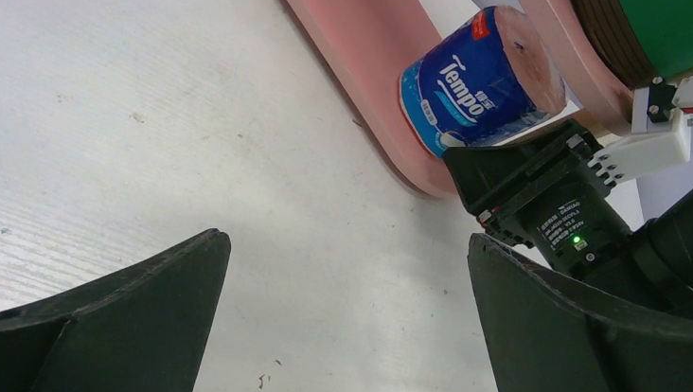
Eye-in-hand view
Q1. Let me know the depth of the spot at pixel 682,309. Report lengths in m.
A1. About 0.216 m.

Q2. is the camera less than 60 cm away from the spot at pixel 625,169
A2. Yes.

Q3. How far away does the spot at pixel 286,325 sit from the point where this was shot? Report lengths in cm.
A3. About 29.2 cm.

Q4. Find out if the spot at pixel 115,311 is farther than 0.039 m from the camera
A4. Yes.

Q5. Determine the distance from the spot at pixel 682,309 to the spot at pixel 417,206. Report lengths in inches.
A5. About 9.1 in.

